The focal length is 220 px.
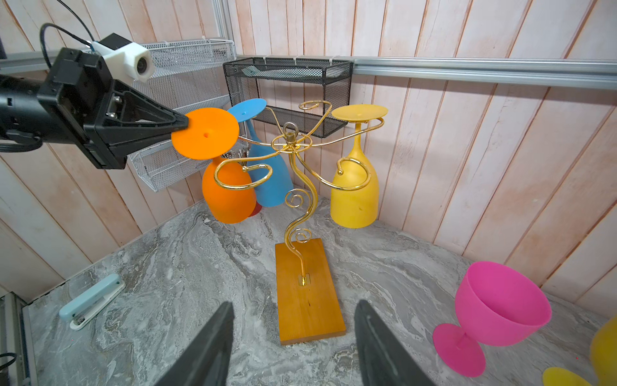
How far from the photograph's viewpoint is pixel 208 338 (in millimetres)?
69

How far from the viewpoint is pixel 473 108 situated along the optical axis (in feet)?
1.357

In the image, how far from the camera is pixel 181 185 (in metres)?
0.753

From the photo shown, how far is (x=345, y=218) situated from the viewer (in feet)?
1.137

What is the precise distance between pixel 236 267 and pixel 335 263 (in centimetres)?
24.2

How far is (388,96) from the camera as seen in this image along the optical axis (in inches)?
19.73

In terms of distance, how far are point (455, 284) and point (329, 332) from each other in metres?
0.296

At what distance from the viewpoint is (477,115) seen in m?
0.414

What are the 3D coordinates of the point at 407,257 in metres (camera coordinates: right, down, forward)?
(0.275, 0.154, 0.520)

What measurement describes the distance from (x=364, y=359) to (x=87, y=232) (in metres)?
0.785

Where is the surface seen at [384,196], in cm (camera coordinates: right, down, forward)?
(25.8, 1.8, 61.0)

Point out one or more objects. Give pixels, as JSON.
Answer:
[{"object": "gold wine glass rack", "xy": [308, 301]}]

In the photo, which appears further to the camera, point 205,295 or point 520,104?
point 205,295

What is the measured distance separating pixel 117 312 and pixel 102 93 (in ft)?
1.479

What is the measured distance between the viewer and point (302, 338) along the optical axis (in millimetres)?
383

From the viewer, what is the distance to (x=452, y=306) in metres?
0.425

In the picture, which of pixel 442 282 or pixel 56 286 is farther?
pixel 56 286

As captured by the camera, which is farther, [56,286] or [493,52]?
[56,286]
